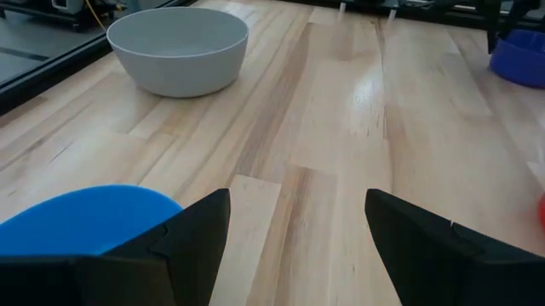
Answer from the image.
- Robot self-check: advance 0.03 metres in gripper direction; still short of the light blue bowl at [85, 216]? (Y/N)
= Y
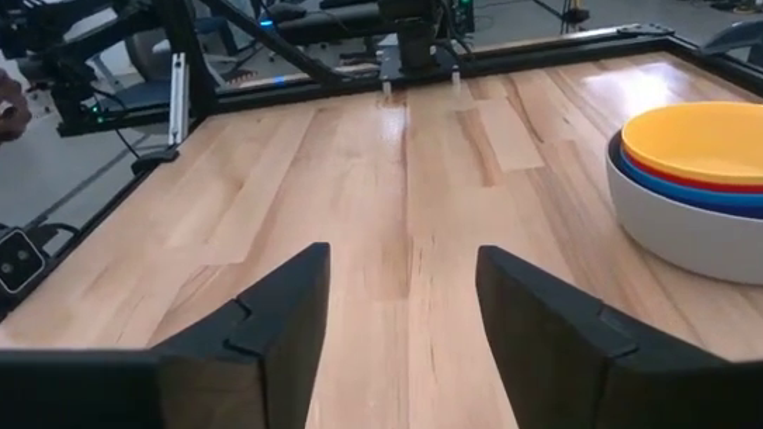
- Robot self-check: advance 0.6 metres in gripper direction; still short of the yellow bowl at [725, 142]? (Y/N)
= N
